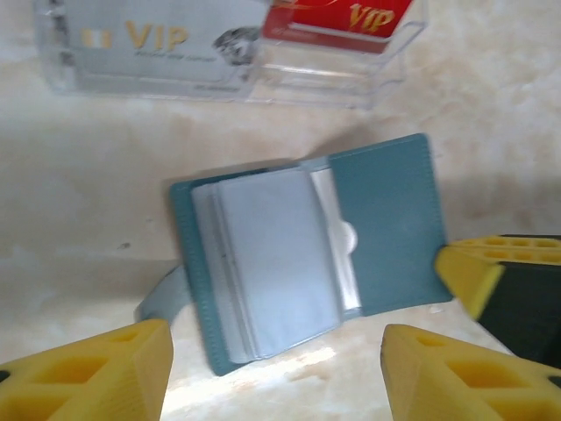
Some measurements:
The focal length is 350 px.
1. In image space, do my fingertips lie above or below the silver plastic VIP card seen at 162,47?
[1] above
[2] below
[2]
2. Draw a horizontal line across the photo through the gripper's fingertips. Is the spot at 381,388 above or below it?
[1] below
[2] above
[1]
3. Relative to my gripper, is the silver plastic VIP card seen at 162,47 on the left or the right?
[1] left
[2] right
[1]
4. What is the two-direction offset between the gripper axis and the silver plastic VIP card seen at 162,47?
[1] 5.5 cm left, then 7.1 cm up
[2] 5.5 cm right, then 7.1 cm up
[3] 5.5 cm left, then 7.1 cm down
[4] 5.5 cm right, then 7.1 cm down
[1]
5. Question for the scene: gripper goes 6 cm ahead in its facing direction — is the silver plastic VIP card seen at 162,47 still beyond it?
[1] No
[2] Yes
[2]
